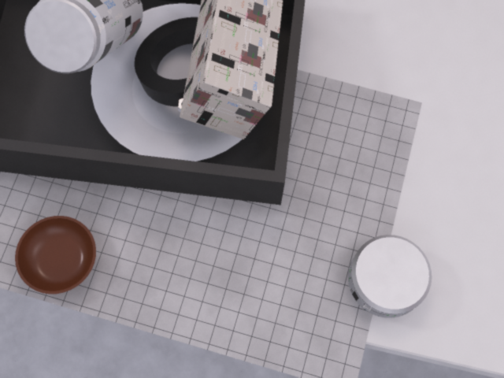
Compare the jar at pixel (x=79, y=31) with the spot at pixel (x=50, y=138): which one is closer to the camera?
the jar at pixel (x=79, y=31)
Please tell me the depth of the can at pixel (x=389, y=276) as seen from the camera.
74.9 centimeters
Along the viewing direction, how far away is the bowl at pixel (x=55, y=254)?
78.2 centimeters
I want to know how far the spot at pixel (x=208, y=344) is from the camera.
75.7 centimeters
